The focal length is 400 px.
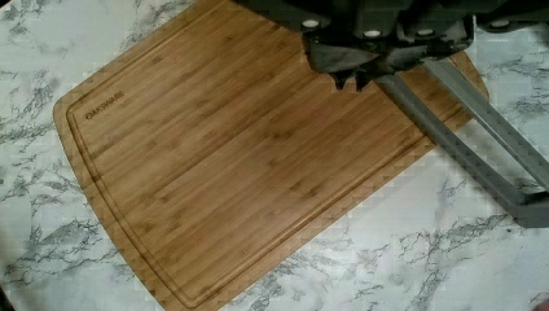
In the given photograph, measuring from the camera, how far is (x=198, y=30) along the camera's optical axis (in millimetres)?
455

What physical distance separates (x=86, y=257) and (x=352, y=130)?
12.23 inches

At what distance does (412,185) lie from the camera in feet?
1.388

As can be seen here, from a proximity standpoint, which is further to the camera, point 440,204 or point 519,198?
point 440,204

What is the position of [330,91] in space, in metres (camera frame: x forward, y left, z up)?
(0.431, -0.054, 0.065)

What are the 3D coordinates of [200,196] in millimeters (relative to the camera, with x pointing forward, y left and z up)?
(421, 85, -47)

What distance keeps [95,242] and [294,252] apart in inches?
8.30

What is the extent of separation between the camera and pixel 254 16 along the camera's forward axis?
0.453 metres

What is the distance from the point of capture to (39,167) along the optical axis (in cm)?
44.6

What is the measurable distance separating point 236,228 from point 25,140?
0.263 meters

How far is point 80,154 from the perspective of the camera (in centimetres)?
43.8

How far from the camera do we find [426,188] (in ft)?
1.383

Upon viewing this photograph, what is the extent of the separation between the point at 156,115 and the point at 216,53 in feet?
0.316

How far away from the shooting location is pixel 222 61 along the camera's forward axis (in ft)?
1.460

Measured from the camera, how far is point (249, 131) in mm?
428

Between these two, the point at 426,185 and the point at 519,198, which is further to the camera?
the point at 426,185

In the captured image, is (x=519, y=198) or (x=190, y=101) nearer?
(x=519, y=198)

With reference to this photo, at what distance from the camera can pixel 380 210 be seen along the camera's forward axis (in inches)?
16.57

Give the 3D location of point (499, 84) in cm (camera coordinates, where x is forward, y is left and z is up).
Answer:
(43.7, -23.8, 7.2)

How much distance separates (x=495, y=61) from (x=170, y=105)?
361 mm

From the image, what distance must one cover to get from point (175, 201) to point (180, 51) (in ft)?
0.553
